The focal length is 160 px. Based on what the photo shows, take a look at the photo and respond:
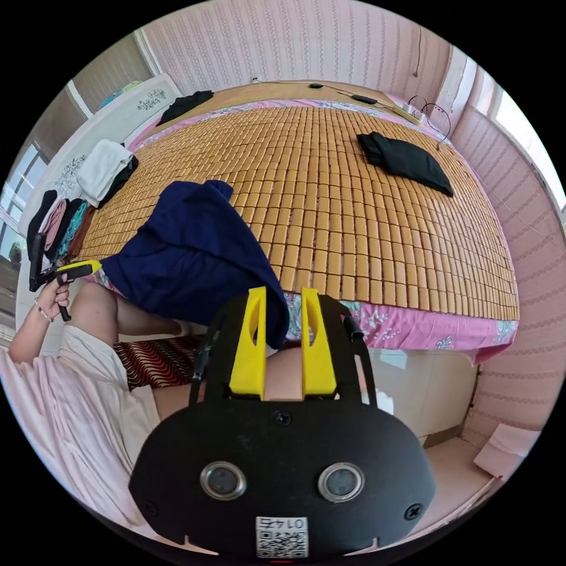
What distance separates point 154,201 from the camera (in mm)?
350

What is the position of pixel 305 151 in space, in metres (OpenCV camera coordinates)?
(0.054, -0.350, 0.335)

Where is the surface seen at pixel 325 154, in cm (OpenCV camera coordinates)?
(10.4, -33.9, 32.7)

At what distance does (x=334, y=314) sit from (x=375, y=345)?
20.7 cm

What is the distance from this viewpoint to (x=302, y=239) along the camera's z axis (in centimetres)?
26.8

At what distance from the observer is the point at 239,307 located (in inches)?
3.76

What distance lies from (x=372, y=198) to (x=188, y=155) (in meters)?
0.592

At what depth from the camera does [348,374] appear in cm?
6.1

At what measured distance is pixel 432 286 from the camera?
222 mm

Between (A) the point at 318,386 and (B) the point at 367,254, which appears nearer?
(A) the point at 318,386

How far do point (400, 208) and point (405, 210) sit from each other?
0.012 metres

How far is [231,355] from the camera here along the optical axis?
0.070 metres

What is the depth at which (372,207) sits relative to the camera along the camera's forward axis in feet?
0.897

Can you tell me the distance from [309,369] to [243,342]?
1.31 inches

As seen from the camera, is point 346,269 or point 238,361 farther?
point 346,269

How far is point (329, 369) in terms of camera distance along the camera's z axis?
64 mm

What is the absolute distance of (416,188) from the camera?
0.276 metres

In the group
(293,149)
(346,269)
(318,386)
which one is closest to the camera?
(318,386)

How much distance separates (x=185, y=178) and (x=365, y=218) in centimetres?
48.2

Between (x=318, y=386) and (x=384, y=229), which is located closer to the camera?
(x=318, y=386)

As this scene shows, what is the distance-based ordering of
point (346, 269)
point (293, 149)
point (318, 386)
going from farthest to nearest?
1. point (293, 149)
2. point (346, 269)
3. point (318, 386)

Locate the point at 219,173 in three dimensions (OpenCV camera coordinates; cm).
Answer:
(-16.5, -29.3, 34.1)

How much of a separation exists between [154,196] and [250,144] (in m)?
0.330
